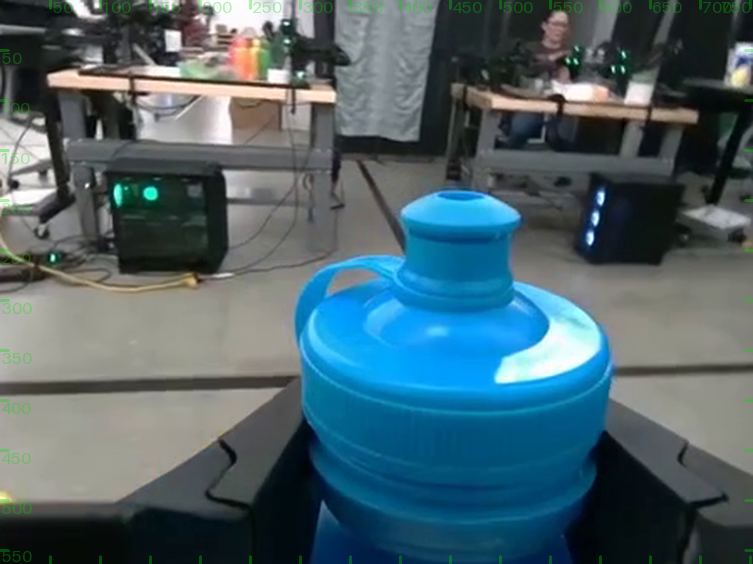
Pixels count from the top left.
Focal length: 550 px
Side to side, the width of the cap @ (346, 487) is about 0.043m.
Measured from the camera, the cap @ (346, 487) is 0.075m away.
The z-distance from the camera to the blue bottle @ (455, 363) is 0.072m.
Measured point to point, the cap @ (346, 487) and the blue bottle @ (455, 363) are 0.023m apart.
